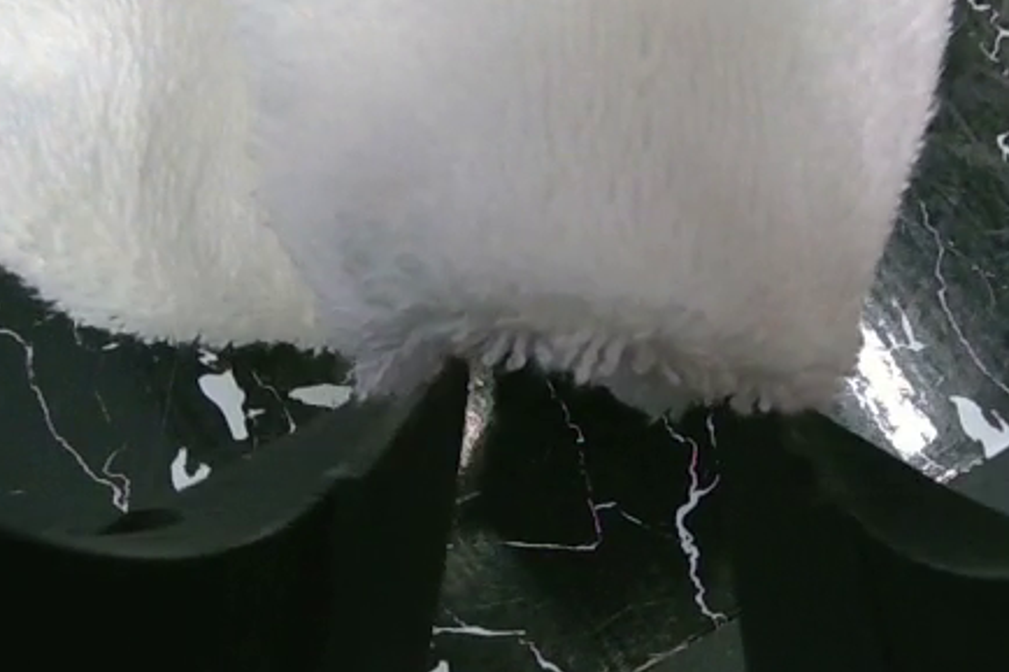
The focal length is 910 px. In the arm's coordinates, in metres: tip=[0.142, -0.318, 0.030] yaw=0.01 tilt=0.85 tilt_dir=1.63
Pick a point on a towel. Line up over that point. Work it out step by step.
Towel: pixel (219, 26)
Spot straight below the gripper: (594, 356)
Offset right in the image ≈ -0.051 m
Offset up in the image ≈ 0.053 m
Image right, in the arm's axes = (cos(yaw), sin(yaw)) = (cos(0.01), sin(0.01)) = (1.000, 0.010)
Image up, in the arm's axes = (-sin(yaw), cos(yaw)) = (-0.010, 1.000)
Move = offset right × image right + offset up × image up = -0.051 × (1.000, 0.010) + 0.053 × (-0.010, 1.000) = (-0.052, 0.052) m
Goal = tip + move = (0.142, -0.318) + (-0.052, 0.052) = (0.090, -0.266) m
Length of the move = √((-0.052)² + 0.052²) = 0.074 m
Lined up before moving (within 0.02 m)? 0.074 ≥ 0.02, so no
